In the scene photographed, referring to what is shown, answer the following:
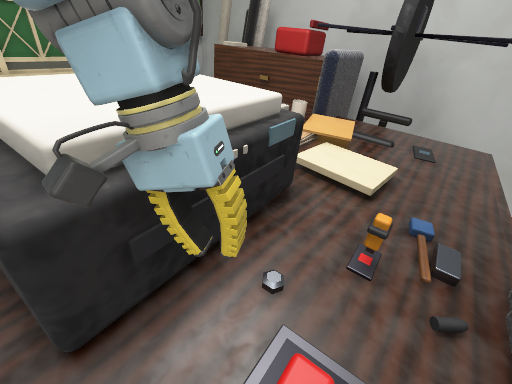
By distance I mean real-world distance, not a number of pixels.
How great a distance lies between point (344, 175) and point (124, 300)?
0.645 meters

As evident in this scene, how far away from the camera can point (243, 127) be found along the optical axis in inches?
20.08

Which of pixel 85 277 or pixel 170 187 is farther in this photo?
pixel 85 277

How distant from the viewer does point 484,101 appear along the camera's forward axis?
1981 mm

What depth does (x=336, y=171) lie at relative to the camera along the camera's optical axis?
2.580 ft

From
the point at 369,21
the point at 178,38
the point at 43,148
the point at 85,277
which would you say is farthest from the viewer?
the point at 369,21

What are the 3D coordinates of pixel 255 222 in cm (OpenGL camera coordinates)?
(-0.1, -7.3, -60.6)

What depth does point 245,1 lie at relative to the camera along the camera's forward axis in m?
2.778

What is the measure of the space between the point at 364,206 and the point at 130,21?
0.696 meters

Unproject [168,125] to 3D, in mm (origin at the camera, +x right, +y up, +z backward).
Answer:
(-63, 48, -182)

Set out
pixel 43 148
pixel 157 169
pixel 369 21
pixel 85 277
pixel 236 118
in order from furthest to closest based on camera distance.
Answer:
pixel 369 21
pixel 236 118
pixel 85 277
pixel 43 148
pixel 157 169

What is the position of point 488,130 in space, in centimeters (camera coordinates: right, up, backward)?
(187.0, 49.5, -203.3)

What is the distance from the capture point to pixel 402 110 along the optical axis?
2.321 metres

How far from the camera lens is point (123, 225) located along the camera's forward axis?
1.035ft

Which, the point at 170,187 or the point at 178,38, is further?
the point at 170,187

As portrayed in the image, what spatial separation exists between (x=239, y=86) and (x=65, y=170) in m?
0.530

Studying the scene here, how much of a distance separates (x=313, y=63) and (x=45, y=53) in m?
2.147

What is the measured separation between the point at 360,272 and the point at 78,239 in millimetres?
465

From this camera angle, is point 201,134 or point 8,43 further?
point 8,43

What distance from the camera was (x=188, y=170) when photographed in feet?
0.649

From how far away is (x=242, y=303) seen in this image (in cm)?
42.3

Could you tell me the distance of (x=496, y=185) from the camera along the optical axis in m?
0.912

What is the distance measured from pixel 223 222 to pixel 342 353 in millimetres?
294
